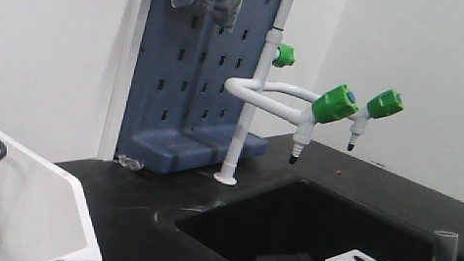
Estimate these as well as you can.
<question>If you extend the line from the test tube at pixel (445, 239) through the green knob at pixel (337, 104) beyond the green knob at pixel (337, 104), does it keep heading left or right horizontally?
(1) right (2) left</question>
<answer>(2)</answer>
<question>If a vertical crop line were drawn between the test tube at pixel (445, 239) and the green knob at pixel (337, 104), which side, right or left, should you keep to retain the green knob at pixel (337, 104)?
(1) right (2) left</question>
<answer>(2)</answer>
